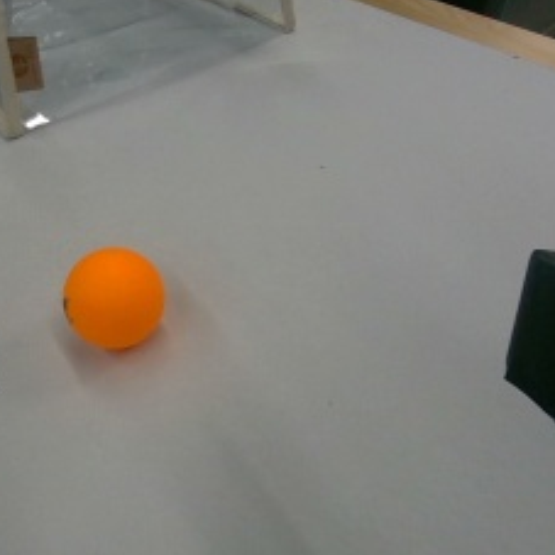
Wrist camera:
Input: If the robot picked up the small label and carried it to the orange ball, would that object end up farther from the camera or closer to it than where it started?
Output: closer
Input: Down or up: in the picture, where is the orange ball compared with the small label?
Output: down
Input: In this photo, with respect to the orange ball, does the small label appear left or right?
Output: left
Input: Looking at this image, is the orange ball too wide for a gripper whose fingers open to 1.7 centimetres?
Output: Yes.
